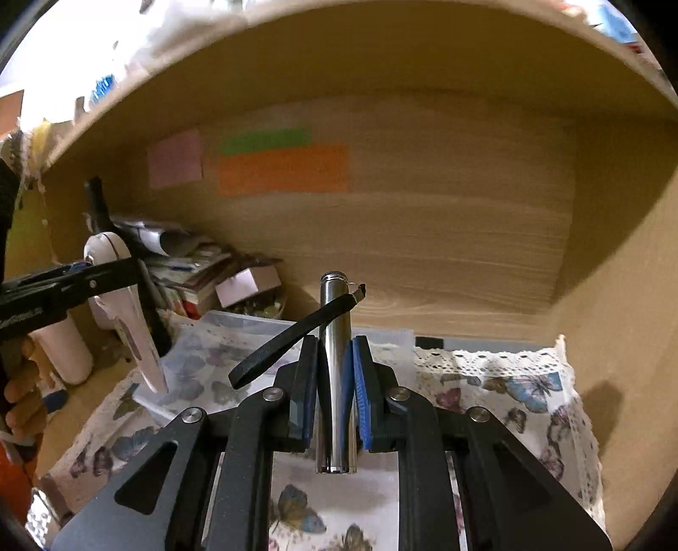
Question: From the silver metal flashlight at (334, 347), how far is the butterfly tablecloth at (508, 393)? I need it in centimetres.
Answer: 27.6

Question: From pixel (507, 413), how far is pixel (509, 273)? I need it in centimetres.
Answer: 19.0

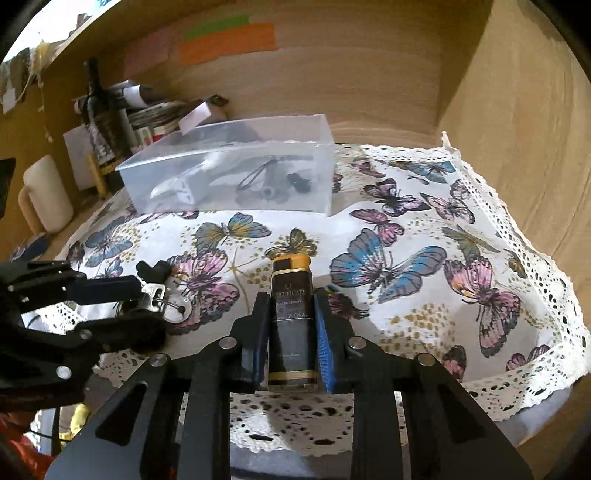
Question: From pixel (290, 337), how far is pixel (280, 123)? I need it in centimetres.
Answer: 31.8

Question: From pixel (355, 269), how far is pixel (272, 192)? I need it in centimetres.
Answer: 11.2

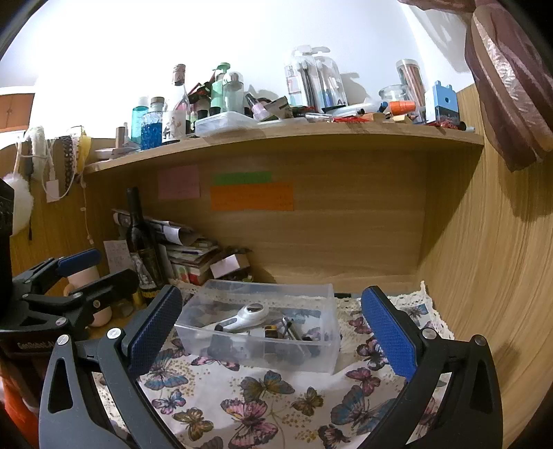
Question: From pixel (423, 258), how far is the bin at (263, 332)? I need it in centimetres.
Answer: 39.2

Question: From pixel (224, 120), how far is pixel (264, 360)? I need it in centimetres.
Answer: 33.7

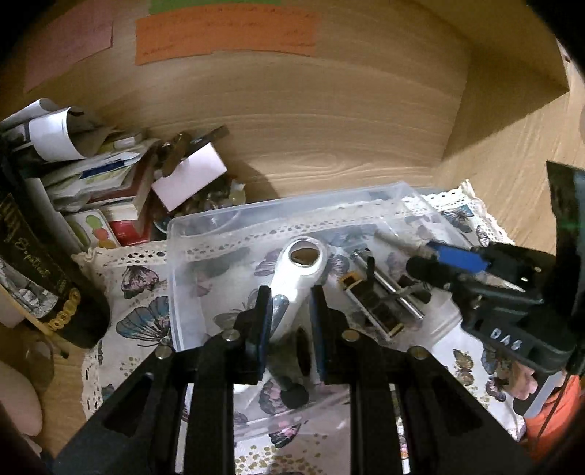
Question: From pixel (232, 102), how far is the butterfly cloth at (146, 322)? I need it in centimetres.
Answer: 24.6

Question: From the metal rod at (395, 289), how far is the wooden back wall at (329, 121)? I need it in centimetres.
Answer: 22.7

